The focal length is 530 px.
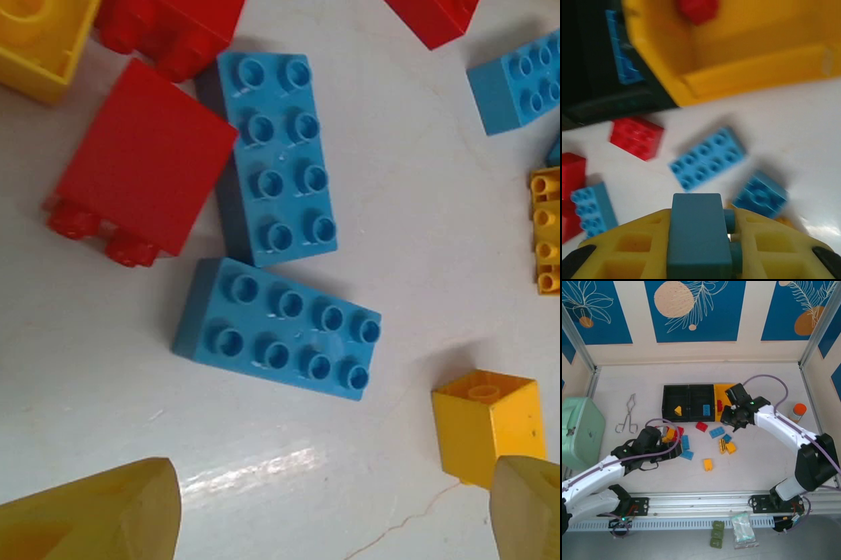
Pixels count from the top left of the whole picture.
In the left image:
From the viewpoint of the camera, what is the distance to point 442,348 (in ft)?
0.741

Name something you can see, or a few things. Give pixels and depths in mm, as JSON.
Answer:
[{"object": "flat blue brick", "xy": [280, 326], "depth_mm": 163}, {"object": "small yellow brick", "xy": [489, 426], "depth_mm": 198}]

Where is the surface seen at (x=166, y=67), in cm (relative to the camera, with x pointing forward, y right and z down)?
(15.2, -3.2, -6.0)

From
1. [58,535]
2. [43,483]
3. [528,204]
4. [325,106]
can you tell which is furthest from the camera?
[528,204]

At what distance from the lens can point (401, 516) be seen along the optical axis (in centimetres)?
21.4

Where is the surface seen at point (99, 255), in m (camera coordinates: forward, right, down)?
(0.156, -0.051, -0.007)

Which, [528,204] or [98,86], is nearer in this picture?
[98,86]

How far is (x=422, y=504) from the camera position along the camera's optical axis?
220 mm

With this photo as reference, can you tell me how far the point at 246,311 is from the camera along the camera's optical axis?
6.22 inches

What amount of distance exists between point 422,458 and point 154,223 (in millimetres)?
155

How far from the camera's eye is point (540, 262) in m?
0.256

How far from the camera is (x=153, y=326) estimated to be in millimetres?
164

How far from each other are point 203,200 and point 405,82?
120 mm

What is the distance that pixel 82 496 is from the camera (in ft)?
0.258

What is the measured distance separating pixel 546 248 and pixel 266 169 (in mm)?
166

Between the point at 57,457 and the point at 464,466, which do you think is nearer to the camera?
the point at 57,457

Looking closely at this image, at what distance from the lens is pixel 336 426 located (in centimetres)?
19.8

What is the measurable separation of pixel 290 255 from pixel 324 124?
2.32 inches
